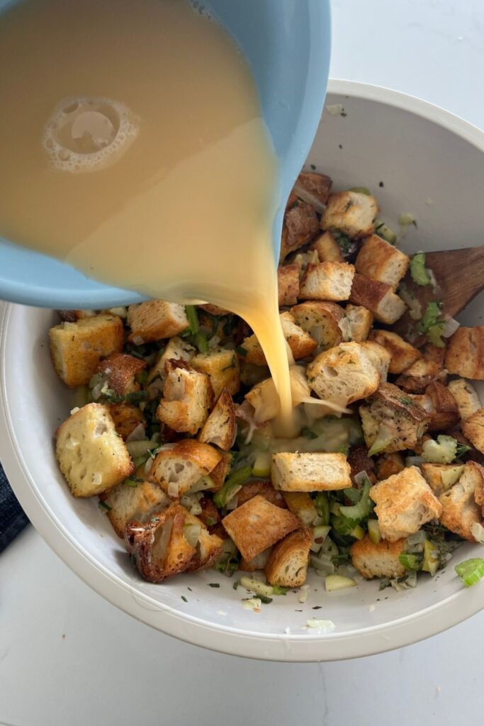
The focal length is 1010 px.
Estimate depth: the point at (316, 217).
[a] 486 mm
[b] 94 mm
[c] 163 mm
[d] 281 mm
[a]
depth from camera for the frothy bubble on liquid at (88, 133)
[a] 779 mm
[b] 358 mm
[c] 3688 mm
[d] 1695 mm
[b]
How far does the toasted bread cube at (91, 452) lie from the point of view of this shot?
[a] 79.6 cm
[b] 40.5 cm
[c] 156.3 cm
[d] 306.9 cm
[b]
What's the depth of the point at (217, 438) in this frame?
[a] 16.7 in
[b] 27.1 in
[a]
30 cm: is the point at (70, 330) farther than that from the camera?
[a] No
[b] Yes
[b]
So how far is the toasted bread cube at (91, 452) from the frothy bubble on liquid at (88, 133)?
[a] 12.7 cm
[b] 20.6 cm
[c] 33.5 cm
[a]
